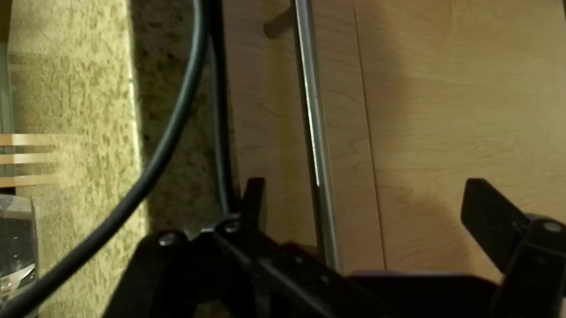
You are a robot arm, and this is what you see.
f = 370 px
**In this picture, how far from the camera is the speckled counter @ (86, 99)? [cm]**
18.8 cm

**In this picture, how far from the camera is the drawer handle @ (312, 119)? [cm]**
18.2 cm

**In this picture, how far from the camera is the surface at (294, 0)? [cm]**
18.7 cm

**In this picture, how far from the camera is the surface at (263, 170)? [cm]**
19.4 cm

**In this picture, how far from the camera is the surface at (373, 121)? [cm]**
25.8 cm

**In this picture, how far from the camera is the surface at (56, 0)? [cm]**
25.1 cm

